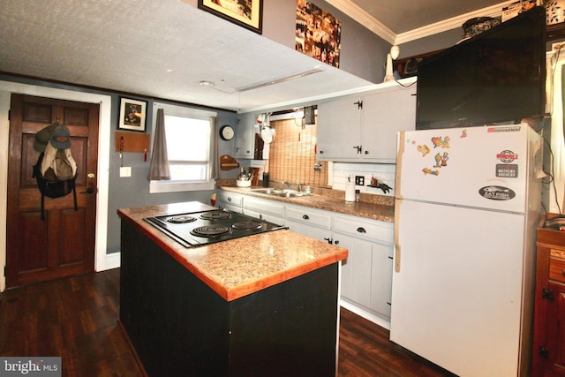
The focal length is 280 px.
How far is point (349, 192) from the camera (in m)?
3.07
